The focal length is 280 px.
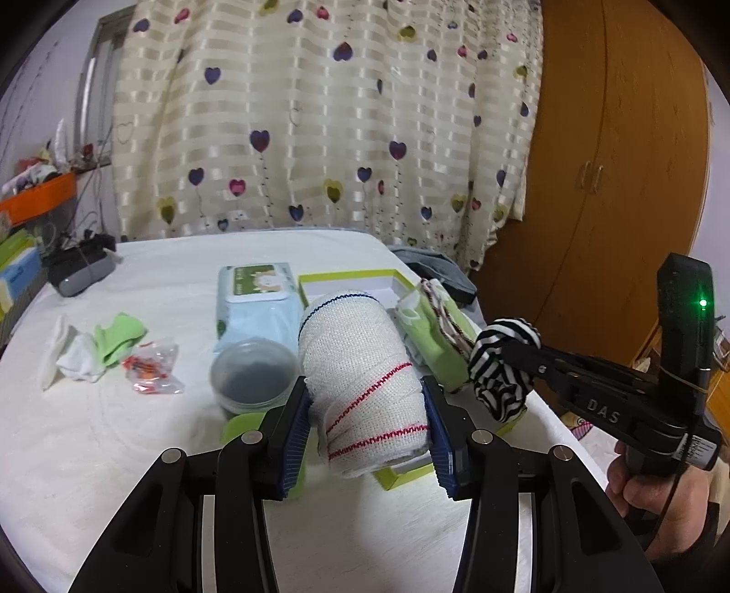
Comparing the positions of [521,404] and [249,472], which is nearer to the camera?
[249,472]

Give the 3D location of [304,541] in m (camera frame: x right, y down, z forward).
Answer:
(-0.041, 0.158, 0.141)

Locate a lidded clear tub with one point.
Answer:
[253,372]

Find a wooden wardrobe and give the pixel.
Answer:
(616,160)

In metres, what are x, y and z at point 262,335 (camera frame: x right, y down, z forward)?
(-0.090, 0.023, 0.238)

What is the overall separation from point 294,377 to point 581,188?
0.980 meters

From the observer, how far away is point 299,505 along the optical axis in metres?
0.164

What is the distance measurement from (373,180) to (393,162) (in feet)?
0.416

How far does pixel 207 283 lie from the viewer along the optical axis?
0.374 meters

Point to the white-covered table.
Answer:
(137, 447)

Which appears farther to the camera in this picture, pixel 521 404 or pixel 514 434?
pixel 514 434

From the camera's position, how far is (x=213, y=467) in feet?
0.212

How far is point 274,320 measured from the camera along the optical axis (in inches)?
9.76

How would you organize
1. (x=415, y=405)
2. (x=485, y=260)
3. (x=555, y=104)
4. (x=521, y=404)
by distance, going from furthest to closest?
(x=485, y=260) > (x=555, y=104) > (x=521, y=404) > (x=415, y=405)

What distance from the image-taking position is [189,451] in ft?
0.577

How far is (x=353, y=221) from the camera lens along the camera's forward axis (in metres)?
0.836

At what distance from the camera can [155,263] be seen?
0.400 metres

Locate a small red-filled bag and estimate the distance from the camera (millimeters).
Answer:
(153, 367), 209 millimeters

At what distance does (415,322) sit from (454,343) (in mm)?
45

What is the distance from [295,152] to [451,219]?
61.5 centimetres

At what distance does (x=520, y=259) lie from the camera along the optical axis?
938 millimetres
